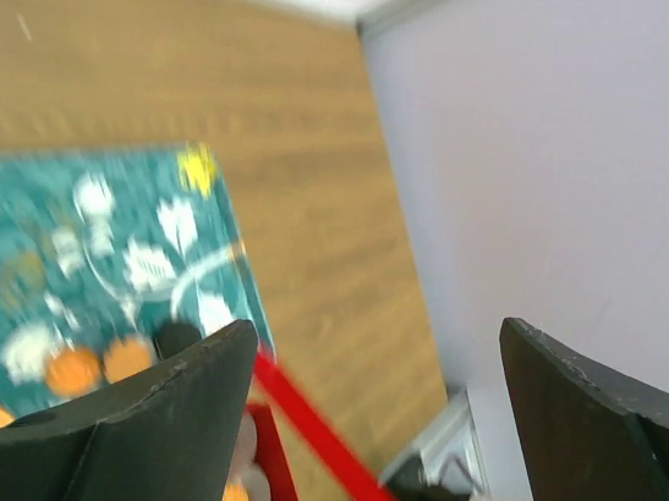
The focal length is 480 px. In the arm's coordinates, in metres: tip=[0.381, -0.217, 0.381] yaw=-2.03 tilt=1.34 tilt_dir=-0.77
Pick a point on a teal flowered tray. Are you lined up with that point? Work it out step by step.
Teal flowered tray: pixel (113, 243)
Spot straight below the gripper: (5, 385)
Offset right in the picture: about 0.056 m
Offset up in the picture: about 0.132 m
Picture right, in the arm's axes = (cos(yaw), sin(yaw)) = (cos(-2.03), sin(-2.03)) = (-0.443, -0.896)
Picture up, in the arm's axes = (-sin(yaw), cos(yaw)) = (0.896, -0.443)
Move = offset right * picture right + offset up * picture up = 0.056 * (-0.443, -0.896) + 0.132 * (0.896, -0.443) = (0.093, -0.109) m
New position = tip + move = (0.381, -0.217) + (0.093, -0.109) = (0.474, -0.326) m
Length of the move = sqrt(0.093^2 + (-0.109)^2) = 0.143 m
Lined up (within 0.02 m)? 0.143 >= 0.02, so no
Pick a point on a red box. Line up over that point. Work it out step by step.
Red box: pixel (270, 457)
Spot straight below the gripper: (5, 385)
Offset right in the picture: about 0.241 m
Offset up in the picture: about -0.063 m
Picture right, in the arm's axes = (cos(yaw), sin(yaw)) = (cos(-2.03), sin(-2.03)) = (-0.443, -0.896)
Picture up, in the arm's axes = (-sin(yaw), cos(yaw)) = (0.896, -0.443)
Move = offset right * picture right + offset up * picture up = 0.241 * (-0.443, -0.896) + (-0.063) * (0.896, -0.443) = (-0.163, -0.188) m
New position = tip + move = (0.381, -0.217) + (-0.163, -0.188) = (0.218, -0.405) m
Length of the move = sqrt((-0.163)^2 + (-0.188)^2) = 0.249 m
Lined up before moving (within 0.02 m)? 0.249 >= 0.02, so no
